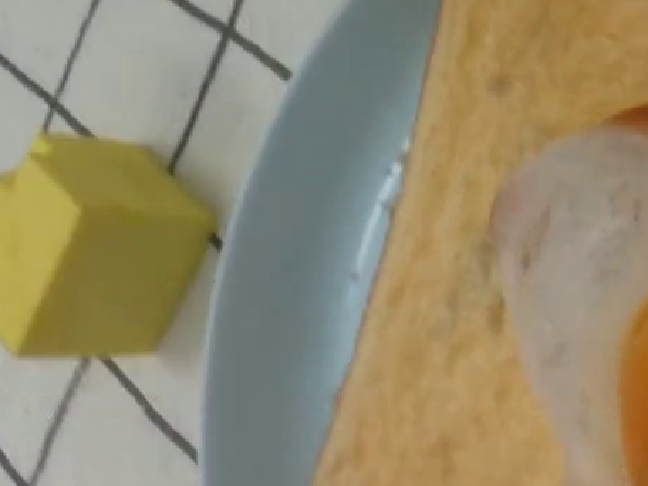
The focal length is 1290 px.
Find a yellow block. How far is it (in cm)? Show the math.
Position in the image: (81, 238)
Opposite edges: (28, 354), (124, 144)
Span in pixels = sqrt((124 - 28)^2 + (354 - 144)^2) = 231 px
Physical span: about 4.9 cm
Depth = focal length * physical span / span in pixels = 1290 * 4.9 / 231 = 27.4 cm
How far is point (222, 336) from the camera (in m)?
0.237
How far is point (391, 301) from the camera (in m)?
0.212
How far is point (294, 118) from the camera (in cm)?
23.4
